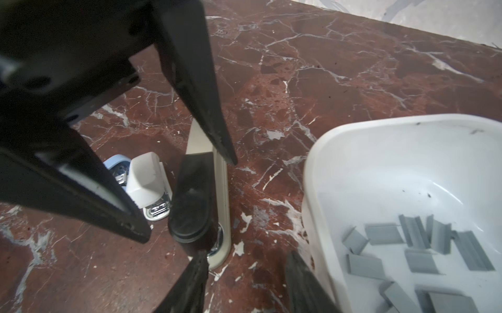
To point right at the white tray at (407, 167), I need to shift 156 millimetres to the right and 5 millimetres up.
Before approaching the blue-and-white stapler at (141, 184), the arm must first move 82 millimetres to the left and 5 millimetres up.
Depth-wise, along the approach, the blue-and-white stapler at (141, 184) lies in front of the fingers by 58 millimetres.
Measured from the fingertips, the staples at (424, 244) is 153 millimetres away.
The side offset from the fingertips to the black-and-cream stapler at (194, 200) works out to 31 millimetres to the left.
The z-distance from the camera to the white tray at (407, 167) is 166 millimetres.
